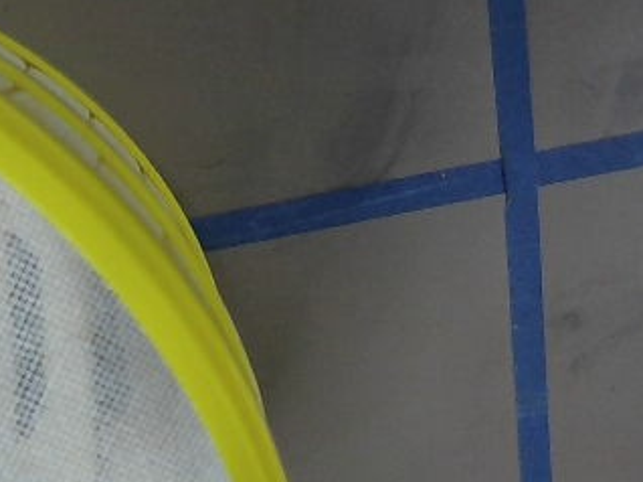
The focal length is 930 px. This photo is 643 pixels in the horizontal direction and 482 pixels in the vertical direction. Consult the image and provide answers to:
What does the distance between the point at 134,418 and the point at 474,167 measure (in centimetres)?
13.5

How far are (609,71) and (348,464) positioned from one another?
0.132 meters

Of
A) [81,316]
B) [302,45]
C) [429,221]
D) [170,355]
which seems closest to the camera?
[170,355]

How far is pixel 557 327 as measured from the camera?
0.280 metres

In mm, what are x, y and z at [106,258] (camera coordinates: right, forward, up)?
(-29, 122, -2)

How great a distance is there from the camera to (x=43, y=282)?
0.155 metres

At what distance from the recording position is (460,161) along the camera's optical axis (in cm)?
26.0

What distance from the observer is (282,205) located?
252mm

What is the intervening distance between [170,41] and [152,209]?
0.101 metres

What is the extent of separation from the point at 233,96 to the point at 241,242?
0.128ft

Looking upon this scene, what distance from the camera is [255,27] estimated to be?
23.8 cm

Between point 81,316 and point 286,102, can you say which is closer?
point 81,316

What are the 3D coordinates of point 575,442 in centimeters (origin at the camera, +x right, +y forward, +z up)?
(7.7, 29.2, -6.1)

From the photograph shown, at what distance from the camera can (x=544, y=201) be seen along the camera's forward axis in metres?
0.269

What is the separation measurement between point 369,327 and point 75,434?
119 millimetres

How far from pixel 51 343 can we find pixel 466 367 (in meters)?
0.149

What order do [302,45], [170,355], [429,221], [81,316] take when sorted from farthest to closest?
1. [429,221]
2. [302,45]
3. [81,316]
4. [170,355]

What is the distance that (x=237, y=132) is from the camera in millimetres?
244

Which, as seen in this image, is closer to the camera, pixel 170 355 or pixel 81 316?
pixel 170 355

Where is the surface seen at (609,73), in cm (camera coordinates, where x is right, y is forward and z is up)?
(7.7, 26.3, 4.5)

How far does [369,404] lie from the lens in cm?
27.3

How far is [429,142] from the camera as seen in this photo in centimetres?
25.7

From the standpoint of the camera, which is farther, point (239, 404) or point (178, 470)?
point (178, 470)
